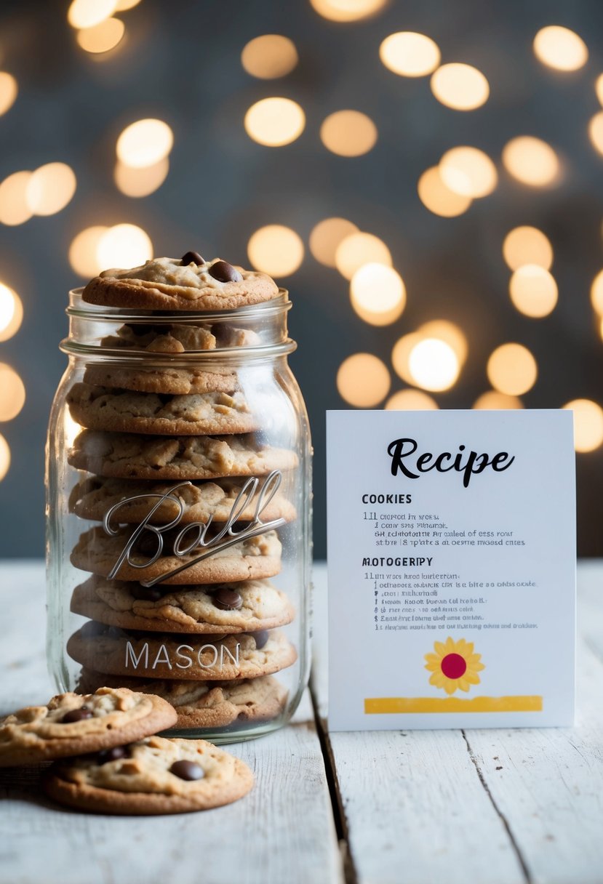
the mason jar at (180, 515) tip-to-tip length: 16.3 cm
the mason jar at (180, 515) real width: 10.0 cm
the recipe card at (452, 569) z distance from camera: 60.9 cm
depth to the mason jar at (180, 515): 57.5 cm
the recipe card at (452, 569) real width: 9.8 cm
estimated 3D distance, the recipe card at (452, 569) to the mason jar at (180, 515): 11.3 cm
